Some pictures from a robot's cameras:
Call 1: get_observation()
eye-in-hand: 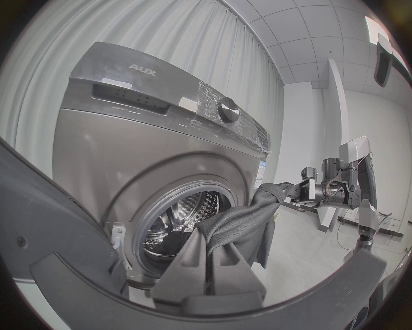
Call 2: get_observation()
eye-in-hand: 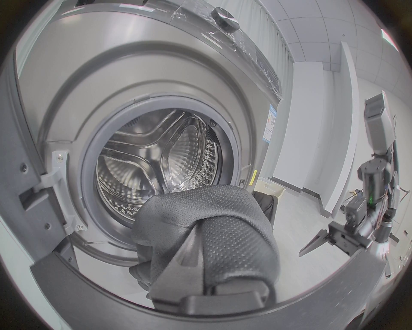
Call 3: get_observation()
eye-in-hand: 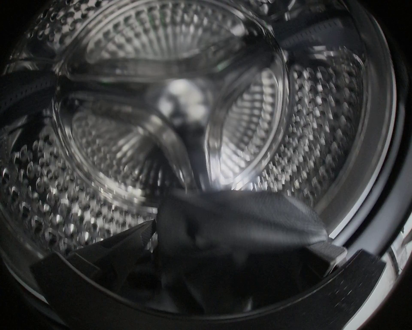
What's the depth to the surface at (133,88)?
13.5 cm
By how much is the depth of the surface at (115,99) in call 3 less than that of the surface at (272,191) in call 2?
69.5 cm
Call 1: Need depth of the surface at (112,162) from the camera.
13.5 cm
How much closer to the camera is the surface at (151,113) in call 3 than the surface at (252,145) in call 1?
18.5 cm
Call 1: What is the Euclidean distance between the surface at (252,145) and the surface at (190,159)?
22.1 cm
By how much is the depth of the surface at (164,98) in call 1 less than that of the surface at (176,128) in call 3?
2.9 cm
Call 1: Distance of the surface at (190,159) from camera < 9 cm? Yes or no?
no
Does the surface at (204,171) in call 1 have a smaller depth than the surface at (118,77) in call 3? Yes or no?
no
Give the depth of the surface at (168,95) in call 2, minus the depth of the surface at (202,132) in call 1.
-8.3 cm
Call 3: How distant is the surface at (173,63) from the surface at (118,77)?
9.0 cm
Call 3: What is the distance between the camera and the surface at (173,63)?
13.1 cm
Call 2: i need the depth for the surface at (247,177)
34.0 cm
